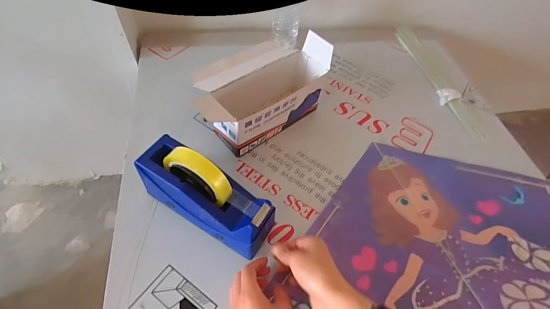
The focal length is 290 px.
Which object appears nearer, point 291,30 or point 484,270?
point 484,270

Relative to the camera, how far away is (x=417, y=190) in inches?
20.18

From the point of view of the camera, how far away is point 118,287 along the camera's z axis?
39.3 cm

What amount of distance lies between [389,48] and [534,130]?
1190 mm

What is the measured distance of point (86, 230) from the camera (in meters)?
0.897

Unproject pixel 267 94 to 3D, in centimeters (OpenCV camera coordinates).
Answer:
(-1.6, -12.3, 58.6)

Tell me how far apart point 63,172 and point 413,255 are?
40.40 inches

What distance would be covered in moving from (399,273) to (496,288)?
0.144m

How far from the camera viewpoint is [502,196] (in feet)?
1.756

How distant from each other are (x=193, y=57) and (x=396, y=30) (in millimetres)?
569

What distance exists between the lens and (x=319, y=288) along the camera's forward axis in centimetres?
31.2

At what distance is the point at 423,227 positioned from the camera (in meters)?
0.474

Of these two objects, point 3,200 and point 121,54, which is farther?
point 3,200

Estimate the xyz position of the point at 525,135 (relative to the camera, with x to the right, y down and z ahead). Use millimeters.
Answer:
(1251, -93, 1429)

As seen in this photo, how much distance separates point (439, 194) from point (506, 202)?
5.28 inches

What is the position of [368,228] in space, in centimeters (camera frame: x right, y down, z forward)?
(15.4, 12.2, 47.0)

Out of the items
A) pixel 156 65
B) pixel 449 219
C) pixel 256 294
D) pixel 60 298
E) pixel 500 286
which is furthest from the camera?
pixel 60 298

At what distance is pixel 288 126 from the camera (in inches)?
22.81

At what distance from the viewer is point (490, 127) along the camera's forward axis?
62.9 centimetres

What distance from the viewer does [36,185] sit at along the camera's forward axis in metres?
0.913

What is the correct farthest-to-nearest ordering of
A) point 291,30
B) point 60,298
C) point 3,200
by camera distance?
point 3,200 > point 60,298 > point 291,30

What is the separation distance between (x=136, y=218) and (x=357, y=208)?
0.360m

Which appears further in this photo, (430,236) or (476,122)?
(476,122)
